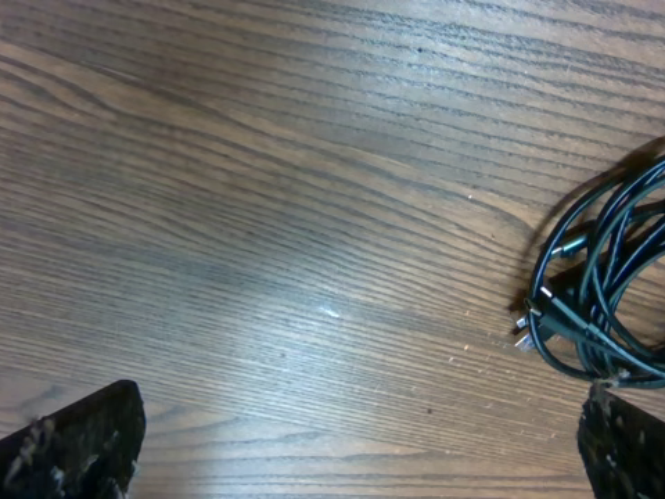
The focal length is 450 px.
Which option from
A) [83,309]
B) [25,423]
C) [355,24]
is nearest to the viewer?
[355,24]

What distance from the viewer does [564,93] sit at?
190 millimetres

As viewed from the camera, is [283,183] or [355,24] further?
[283,183]

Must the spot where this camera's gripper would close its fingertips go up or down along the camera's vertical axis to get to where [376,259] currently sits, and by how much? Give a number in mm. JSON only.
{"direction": "up", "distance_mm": 29}

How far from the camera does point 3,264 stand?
8.54 inches

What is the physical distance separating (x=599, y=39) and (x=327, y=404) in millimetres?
226

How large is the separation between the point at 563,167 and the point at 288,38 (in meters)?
0.136

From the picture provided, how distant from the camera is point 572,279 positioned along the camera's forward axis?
0.227 meters

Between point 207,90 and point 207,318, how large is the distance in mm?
110

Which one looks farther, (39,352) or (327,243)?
(39,352)

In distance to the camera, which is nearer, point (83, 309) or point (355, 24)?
point (355, 24)

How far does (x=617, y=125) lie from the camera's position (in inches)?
7.74

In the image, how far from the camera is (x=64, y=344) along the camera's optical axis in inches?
9.30

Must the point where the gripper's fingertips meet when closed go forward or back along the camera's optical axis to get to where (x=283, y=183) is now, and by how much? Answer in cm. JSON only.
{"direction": "forward", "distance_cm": 11.0}

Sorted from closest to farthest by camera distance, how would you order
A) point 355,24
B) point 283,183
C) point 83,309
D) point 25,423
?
point 355,24
point 283,183
point 83,309
point 25,423

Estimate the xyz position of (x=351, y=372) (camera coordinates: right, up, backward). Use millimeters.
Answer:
(11, -68, -250)

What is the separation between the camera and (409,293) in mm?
230

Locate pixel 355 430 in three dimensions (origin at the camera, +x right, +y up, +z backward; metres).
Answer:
(0.014, -0.108, -0.268)

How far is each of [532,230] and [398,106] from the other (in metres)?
0.092

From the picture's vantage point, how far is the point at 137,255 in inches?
8.55

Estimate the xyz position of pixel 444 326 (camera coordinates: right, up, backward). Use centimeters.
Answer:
(6.0, -4.2, -23.9)

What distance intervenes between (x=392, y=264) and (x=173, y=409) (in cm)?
14.7

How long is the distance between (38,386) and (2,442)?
210 millimetres

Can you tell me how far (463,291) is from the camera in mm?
231

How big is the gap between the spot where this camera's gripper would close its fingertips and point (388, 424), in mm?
188

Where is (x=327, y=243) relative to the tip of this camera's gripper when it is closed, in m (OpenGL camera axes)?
(-0.008, 0.037, -0.122)

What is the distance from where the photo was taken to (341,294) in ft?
0.752
